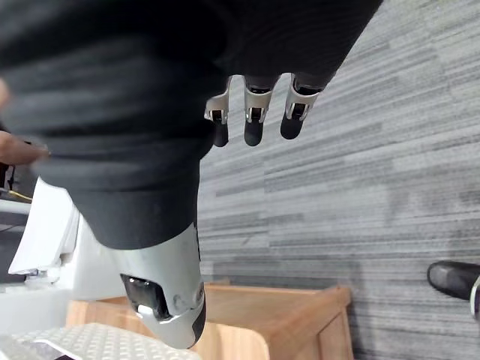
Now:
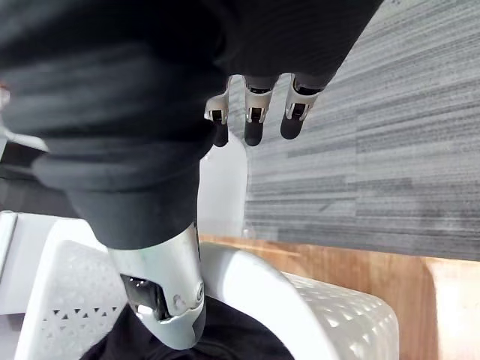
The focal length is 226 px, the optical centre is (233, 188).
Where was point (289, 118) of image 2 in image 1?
on the gripper
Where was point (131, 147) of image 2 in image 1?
on the gripper
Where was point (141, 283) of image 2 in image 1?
on the gripper
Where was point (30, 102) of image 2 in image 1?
on the gripper
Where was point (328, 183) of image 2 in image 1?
[248, 219]
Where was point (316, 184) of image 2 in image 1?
[239, 220]
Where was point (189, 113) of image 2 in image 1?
on the gripper
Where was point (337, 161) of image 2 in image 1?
[252, 200]
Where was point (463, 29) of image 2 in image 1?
[330, 94]
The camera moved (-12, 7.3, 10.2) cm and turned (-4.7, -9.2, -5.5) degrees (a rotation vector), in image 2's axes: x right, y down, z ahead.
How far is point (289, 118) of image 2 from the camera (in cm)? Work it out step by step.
In image 1: it moves with the camera, so can't triangulate
Depth ≈ 15.3 cm
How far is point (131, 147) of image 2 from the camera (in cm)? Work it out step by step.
In image 1: it moves with the camera, so can't triangulate
Depth ≈ 4.7 cm
